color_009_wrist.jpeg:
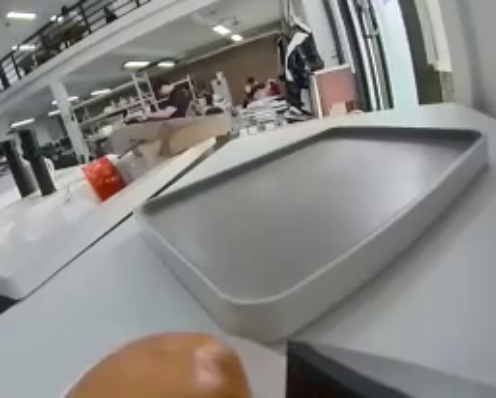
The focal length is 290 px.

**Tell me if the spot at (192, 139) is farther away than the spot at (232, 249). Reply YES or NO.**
YES.

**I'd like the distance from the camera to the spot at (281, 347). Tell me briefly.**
Depth: 16.0 cm.

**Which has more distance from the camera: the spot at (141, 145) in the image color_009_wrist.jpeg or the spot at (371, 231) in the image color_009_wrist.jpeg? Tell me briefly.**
Farther: the spot at (141, 145) in the image color_009_wrist.jpeg

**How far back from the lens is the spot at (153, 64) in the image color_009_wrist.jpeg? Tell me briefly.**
Roughly 507.6 cm.

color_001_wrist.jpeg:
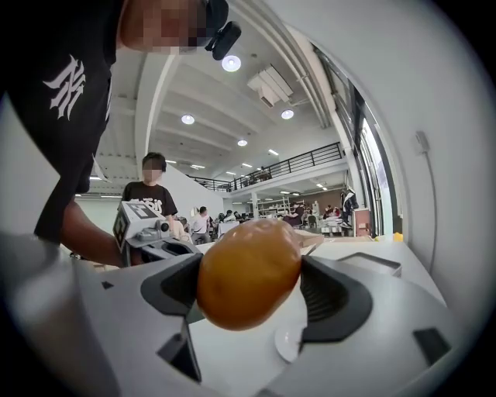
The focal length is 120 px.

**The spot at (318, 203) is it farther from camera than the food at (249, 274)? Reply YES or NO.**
YES.

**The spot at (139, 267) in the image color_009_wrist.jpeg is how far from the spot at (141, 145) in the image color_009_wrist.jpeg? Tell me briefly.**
It comes to 50.1 cm.

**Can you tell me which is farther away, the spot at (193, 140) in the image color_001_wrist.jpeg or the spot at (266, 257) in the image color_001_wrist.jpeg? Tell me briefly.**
I'd go with the spot at (193, 140) in the image color_001_wrist.jpeg.

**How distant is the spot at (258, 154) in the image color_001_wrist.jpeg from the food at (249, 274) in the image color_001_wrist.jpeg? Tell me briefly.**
I get 570.2 cm.

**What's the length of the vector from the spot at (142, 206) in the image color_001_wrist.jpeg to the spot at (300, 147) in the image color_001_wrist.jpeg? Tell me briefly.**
Around 521.0 cm.

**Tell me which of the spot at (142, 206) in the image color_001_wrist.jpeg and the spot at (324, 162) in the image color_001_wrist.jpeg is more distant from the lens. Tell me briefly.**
The spot at (324, 162) in the image color_001_wrist.jpeg is more distant.

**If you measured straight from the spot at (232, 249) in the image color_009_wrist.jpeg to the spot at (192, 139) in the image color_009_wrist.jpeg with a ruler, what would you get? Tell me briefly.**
My estimate is 45.3 cm.

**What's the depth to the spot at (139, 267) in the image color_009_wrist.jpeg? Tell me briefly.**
Maybe 26.9 cm.

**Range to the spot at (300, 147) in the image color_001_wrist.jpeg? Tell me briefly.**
Somewhere near 436.1 cm.

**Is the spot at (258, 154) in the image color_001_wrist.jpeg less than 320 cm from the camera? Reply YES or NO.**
NO.

